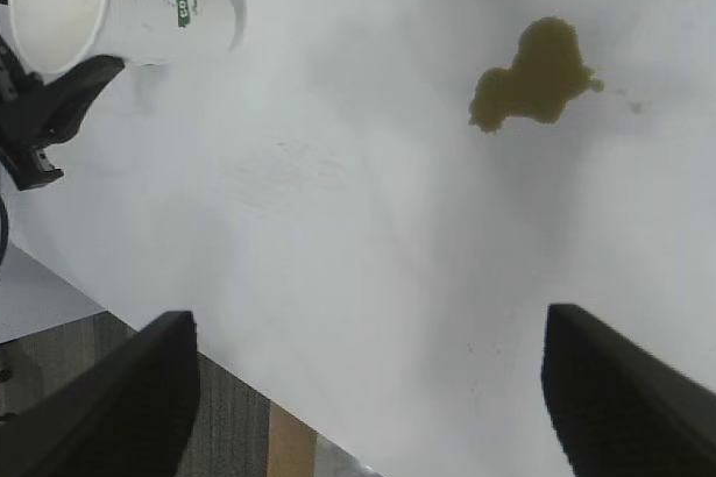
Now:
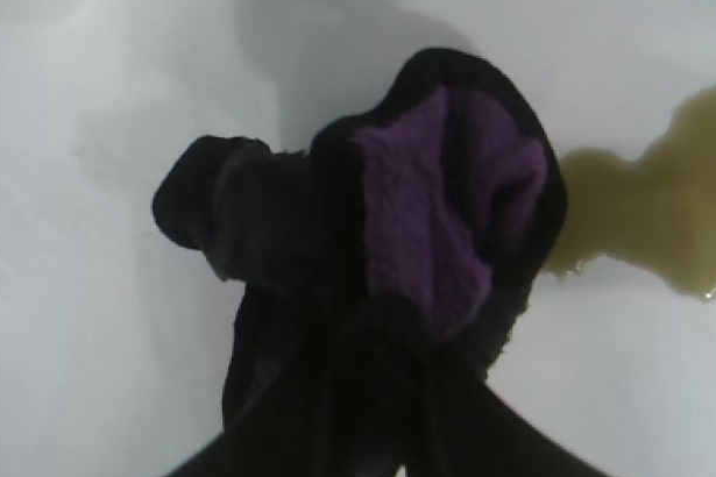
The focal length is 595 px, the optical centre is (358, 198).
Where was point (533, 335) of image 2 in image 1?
[490, 167]
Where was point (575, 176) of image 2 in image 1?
[488, 83]
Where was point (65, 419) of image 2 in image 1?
[294, 284]
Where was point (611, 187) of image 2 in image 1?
[503, 84]
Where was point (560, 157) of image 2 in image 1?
[479, 77]
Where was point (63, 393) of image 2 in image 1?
[290, 271]
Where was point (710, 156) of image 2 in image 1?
[538, 56]
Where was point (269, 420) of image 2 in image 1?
on the gripper
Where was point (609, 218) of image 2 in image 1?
[506, 98]
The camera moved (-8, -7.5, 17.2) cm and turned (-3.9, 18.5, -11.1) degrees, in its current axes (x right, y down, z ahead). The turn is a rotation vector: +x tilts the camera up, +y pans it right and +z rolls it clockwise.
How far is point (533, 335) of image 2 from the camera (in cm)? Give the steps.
Same point in image 1: (490, 167)
Lens distortion: small
Corrected for the turn = (490, 167) rotated by (3.9, -18.5, 11.1) degrees = (304, 134)
Shift in x = 304 − 533 = -229 px
Pixels from centre = 304 − 358 = -54 px
Depth = (focal length × move right − pixels from centre × move ahead) / shift = (595 × (-8) − (-54) × 17.2) / (-229) = (-4760 − (-928.8)) / (-229) = -3831.2 / (-229) = 16.7 cm
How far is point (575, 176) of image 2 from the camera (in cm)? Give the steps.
Same point in image 1: (488, 83)
Lens distortion: small
Corrected for the turn = (488, 83) rotated by (3.9, -18.5, 11.1) degrees = (319, 52)
Shift in x = 319 − 575 = -256 px
Pixels from centre = 319 − 358 = -39 px
Depth = (focal length × move right − pixels from centre × move ahead) / shift = (595 × (-8) − (-39) × 17.2) / (-256) = (-4760 − (-670.8)) / (-256) = -4089.2 / (-256) = 16.0 cm
